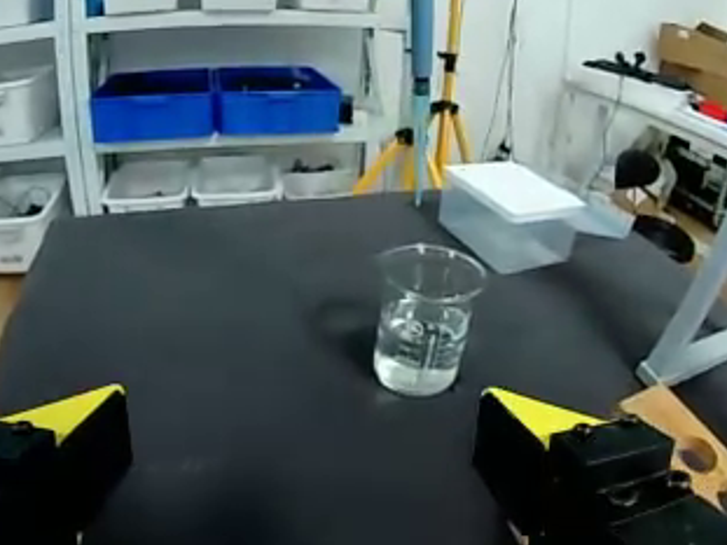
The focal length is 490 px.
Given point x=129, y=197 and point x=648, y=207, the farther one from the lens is point x=648, y=207.
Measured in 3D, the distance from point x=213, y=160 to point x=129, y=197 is 0.4 metres.
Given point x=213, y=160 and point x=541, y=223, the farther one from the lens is point x=213, y=160.
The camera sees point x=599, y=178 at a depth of 2.5 metres.
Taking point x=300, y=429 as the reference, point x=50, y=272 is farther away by 0.1 metres.
